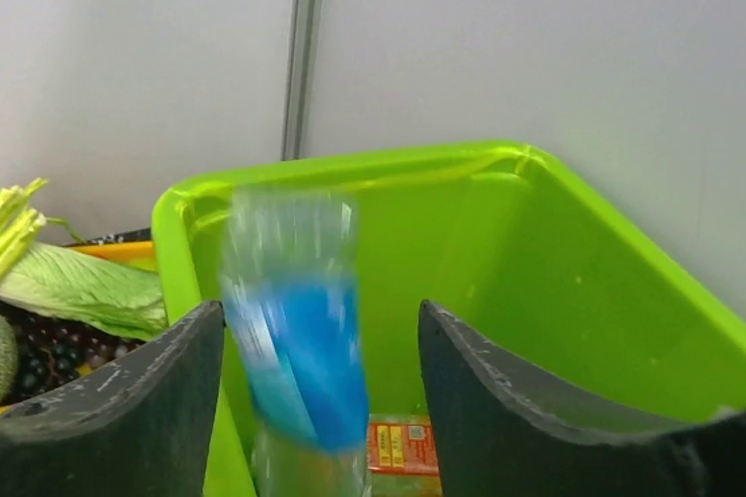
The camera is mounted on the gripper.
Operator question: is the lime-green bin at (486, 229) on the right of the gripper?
yes
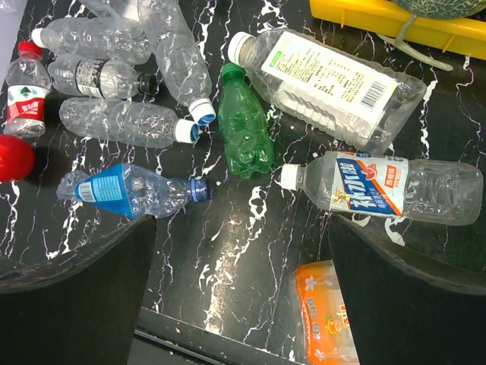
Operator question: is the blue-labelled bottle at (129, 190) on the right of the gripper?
no
